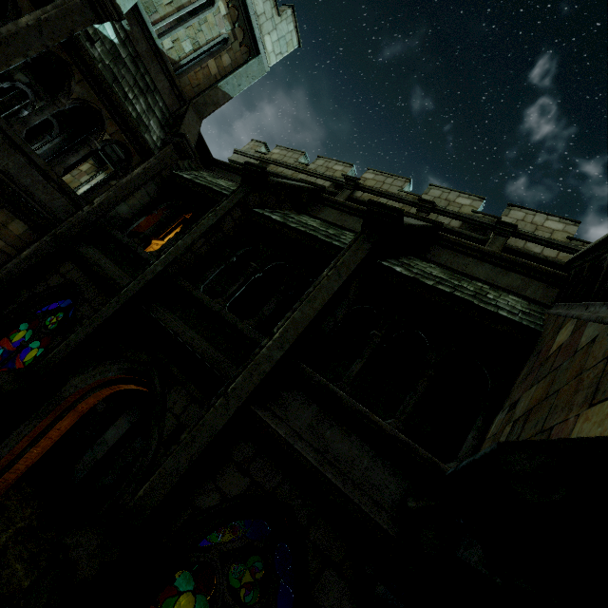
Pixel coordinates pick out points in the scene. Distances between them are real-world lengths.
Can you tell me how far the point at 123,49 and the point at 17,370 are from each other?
8036 millimetres

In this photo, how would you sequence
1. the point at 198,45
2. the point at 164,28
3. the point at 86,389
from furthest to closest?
1. the point at 164,28
2. the point at 198,45
3. the point at 86,389

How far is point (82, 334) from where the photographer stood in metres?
5.86

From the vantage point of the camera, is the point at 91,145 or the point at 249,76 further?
the point at 249,76

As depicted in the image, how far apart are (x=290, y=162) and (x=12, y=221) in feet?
39.2

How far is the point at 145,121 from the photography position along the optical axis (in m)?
8.35

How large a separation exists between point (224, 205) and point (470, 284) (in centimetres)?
557

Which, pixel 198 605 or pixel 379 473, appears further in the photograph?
pixel 198 605

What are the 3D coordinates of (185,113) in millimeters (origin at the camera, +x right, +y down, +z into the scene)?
(-3672, -5913, 9438)

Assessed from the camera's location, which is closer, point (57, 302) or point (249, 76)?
point (57, 302)

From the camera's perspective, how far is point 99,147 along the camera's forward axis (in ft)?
25.8

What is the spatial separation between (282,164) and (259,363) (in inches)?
540

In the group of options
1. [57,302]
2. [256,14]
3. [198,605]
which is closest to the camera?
[57,302]

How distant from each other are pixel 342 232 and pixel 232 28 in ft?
28.0

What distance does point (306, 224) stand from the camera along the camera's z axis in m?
7.28

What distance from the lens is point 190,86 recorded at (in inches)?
391

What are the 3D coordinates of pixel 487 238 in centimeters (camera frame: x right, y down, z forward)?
(636, -225, 1052)

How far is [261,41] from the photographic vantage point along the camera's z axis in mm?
10859

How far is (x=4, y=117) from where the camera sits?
14.6m

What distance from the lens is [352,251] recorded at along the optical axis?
18.1ft

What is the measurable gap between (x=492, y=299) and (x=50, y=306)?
31.6 feet

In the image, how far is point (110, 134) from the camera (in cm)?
788

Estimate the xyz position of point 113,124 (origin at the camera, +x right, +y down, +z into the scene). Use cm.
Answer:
(-491, -462, 784)
